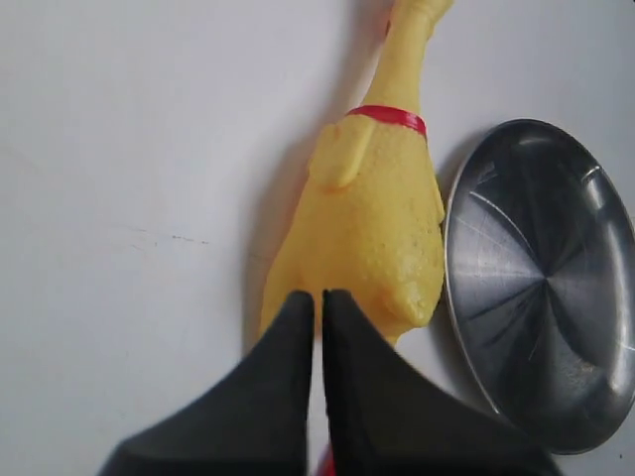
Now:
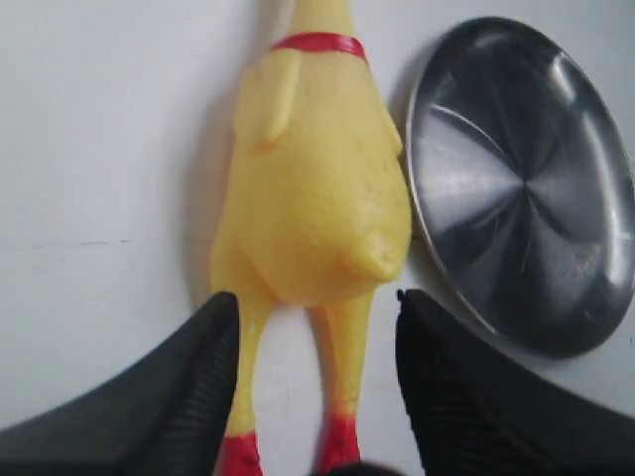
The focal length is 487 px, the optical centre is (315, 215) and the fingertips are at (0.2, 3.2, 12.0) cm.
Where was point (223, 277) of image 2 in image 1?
[276, 292]
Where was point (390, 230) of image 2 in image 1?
[426, 283]
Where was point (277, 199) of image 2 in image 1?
[337, 236]
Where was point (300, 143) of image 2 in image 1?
[363, 194]
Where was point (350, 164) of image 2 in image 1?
[402, 219]
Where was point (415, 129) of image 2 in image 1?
[454, 206]
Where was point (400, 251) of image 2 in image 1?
[431, 302]
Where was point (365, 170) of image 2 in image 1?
[413, 227]
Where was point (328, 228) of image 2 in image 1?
[376, 269]
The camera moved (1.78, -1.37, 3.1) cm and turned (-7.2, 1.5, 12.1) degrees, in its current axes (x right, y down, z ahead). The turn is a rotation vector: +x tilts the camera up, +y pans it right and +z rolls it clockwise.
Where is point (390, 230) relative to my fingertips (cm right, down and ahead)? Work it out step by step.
Same point in image 1: (426, 283)
Lens distortion: small
With the camera's turn undone = (426, 283) rotated by (7.2, -1.5, -12.1) degrees = (417, 199)
Shift in y = 199 - 230 = -31 px
Pixels from centre = 199 - 215 = -16 px
Depth = (focal length × move down - pixels from centre × move ahead) / shift = (487 × (-1.37) - (-16) × 3.1) / (-31) = (-667.19 - (-49.6)) / (-31) = -617.59 / (-31) = 19.9 cm
Right of the camera = (x - centre x) × depth / focal length = (390 - 315) × 19.9 / 487 = 3.1 cm
Down from the camera = (y - centre y) × depth / focal length = (230 - 215) × 19.9 / 487 = 0.6 cm
From the fingertips = (right, down, depth) - fingertips = (3.1, 0.6, 19.9) - (0.2, 3.2, 12.0) = (2.9, -2.6, 7.9) cm
Between the fingers? no
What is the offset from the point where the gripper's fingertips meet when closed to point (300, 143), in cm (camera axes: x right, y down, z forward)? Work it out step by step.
Same point in image 1: (363, 194)
Lens distortion: small
With the camera's turn undone = (363, 194) rotated by (7.2, -1.5, -12.1) degrees = (339, 124)
Shift in x = 339 - 300 = 39 px
Pixels from centre = 339 - 315 = 24 px
Depth = (focal length × move right - pixels from centre × move ahead) / shift = (487 × 1.78 - 24 × 3.1) / 39 = (866.86 - 74.4) / 39 = 792.46 / 39 = 20.3 cm
Right of the camera = (x - centre x) × depth / focal length = (300 - 315) × 20.3 / 487 = -0.6 cm
Down from the camera = (y - centre y) × depth / focal length = (143 - 215) × 20.3 / 487 = -3.0 cm
From the fingertips = (right, down, depth) - fingertips = (-0.6, -3.0, 20.3) - (0.2, 3.2, 12.0) = (-0.8, -6.2, 8.3) cm
Between the fingers? no
